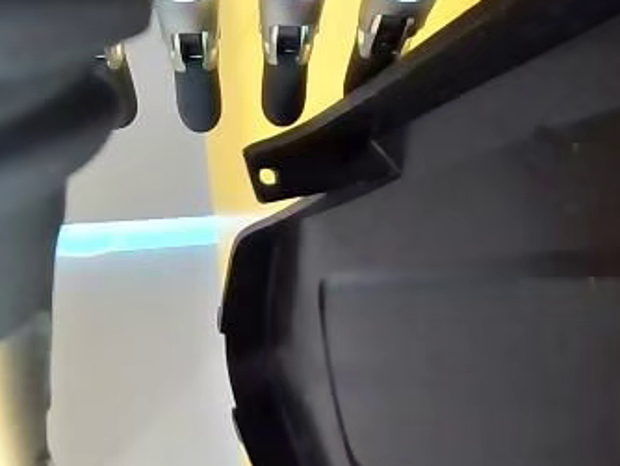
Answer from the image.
From the lens, the surface at (361,177) is about 18.5cm away.
Seen from the camera, the surface at (387,192) lies further off than the surface at (25,407) by about 7.8cm.
By my estimate, the surface at (552,203) is 15.7cm from the camera.
The surface at (39,316) is at a depth of 9.6cm.
The scene depth at the surface at (69,169) is 6.7cm.
Looking through the camera, the surface at (67,258) is about 66.7cm away.
